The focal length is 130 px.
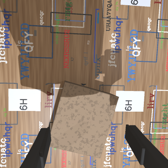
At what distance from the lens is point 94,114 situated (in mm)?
165

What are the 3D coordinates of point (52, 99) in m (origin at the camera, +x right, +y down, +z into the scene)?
(-0.047, 0.023, 0.190)

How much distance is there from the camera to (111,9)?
19.3 centimetres

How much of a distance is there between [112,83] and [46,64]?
0.103m

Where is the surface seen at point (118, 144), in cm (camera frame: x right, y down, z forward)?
(5.4, 9.5, 21.0)

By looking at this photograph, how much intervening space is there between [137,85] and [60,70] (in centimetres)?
12.0

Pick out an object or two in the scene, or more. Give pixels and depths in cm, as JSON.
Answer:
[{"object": "box", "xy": [82, 119], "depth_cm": 16.3}]

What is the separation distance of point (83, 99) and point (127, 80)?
8.4cm

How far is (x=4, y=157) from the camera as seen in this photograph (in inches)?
7.30

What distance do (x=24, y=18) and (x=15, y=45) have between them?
4.0cm

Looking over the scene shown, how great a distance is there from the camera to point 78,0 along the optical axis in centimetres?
18.5

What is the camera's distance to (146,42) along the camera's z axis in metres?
0.204

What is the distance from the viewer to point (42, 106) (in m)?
0.188

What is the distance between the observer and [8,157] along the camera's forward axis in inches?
7.34

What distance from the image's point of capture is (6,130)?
183 millimetres
